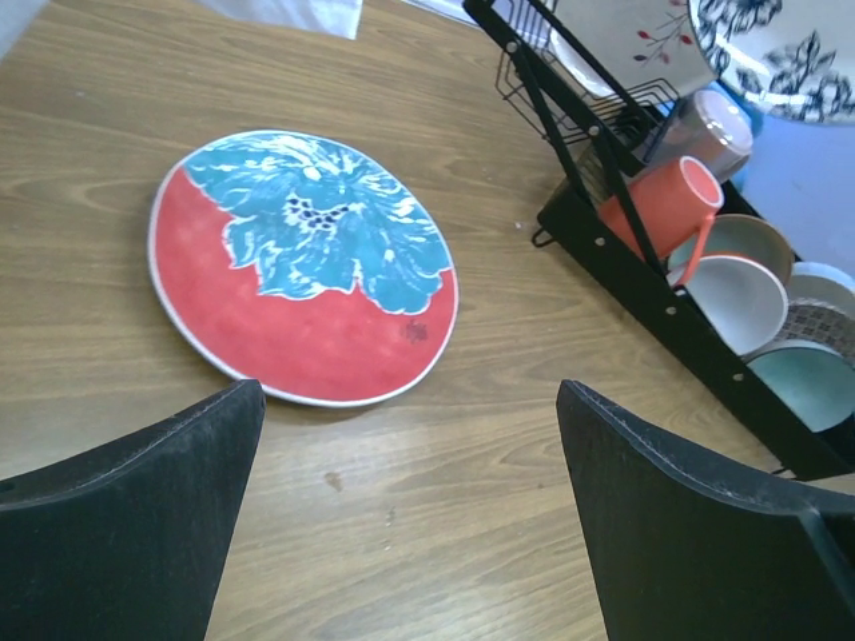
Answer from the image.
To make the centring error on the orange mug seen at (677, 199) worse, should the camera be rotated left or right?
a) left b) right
a
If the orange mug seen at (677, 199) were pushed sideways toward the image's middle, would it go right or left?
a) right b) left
b
